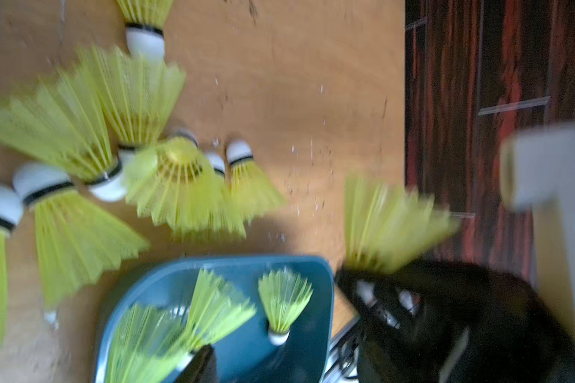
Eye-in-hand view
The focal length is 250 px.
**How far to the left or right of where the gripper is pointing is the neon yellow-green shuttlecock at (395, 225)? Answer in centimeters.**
right by 6.9 centimeters

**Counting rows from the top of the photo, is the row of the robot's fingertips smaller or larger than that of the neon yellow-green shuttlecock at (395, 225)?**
larger

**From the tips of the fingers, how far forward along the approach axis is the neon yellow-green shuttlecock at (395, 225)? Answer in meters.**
approx. 0.068 meters

